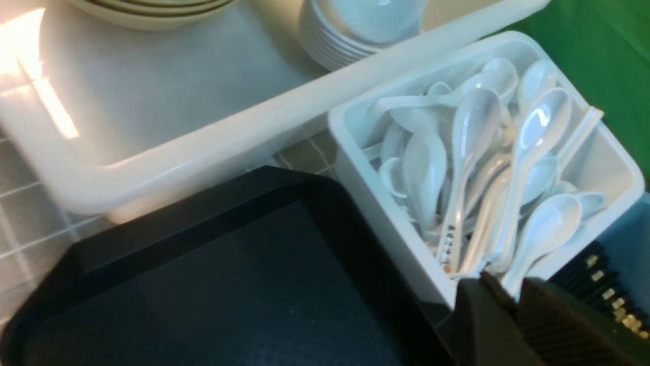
Any idea how far pixel (98, 176) is from pixel (608, 169)? (Unit: mm) 491
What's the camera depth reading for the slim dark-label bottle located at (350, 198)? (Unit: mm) No slim dark-label bottle in this image
